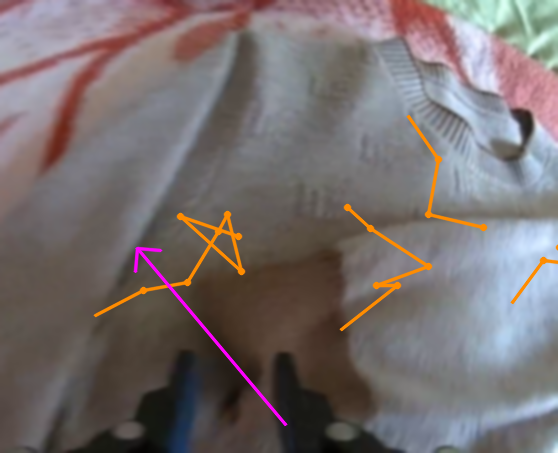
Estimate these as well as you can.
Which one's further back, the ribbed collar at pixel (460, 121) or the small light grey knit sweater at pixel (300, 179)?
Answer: The ribbed collar
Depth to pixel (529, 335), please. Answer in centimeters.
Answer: 19.0 centimeters
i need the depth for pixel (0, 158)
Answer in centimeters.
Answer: 16.4 centimeters
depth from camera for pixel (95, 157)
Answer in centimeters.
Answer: 16.4 centimeters
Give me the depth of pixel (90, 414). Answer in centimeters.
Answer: 12.0 centimeters
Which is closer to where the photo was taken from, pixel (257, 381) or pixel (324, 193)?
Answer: Pixel (257, 381)
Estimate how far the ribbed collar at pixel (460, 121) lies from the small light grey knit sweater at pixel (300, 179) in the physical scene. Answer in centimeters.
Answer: 13.0 centimeters
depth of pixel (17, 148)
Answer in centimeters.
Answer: 16.8 centimeters
